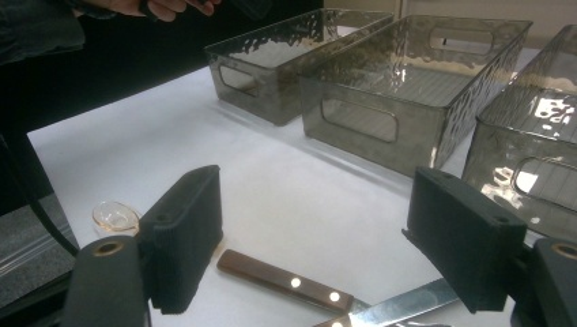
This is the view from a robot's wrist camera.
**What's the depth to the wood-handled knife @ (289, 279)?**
The range from the camera to the wood-handled knife @ (289, 279) is 19.9 centimetres.

